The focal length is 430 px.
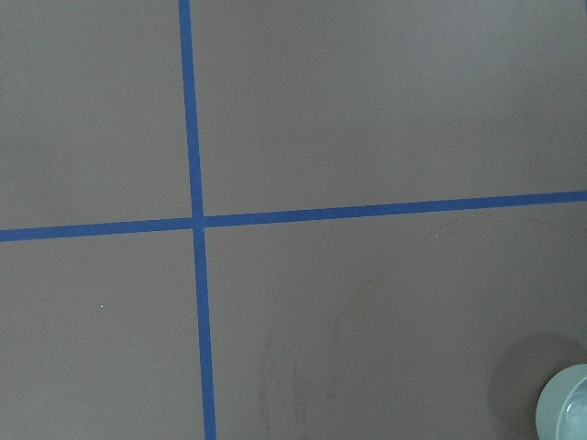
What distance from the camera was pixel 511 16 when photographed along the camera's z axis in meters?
0.420

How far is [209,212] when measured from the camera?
383mm

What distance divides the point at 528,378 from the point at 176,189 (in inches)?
14.75

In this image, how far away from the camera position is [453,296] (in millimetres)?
401

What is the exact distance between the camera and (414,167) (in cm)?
40.3

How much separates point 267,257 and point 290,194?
6.1 cm

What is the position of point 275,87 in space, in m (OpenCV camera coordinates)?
(-0.017, -0.125, 0.394)

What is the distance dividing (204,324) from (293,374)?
0.091 metres

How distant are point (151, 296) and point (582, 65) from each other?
474mm

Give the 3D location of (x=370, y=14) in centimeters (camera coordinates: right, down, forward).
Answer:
(7.3, -19.9, 40.6)

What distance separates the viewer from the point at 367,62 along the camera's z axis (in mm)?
404

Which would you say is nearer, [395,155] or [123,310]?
[123,310]

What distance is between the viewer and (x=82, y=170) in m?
0.374

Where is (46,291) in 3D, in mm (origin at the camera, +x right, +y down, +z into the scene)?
(-214, 61, 367)

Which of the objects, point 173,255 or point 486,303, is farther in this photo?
point 486,303

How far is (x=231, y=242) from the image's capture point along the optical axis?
1.260 ft

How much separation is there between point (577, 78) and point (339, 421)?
0.406 meters

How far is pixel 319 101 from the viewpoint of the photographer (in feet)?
1.304

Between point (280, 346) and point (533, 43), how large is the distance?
0.384 metres

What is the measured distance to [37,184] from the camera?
370mm

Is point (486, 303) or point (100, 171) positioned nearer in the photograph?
point (100, 171)
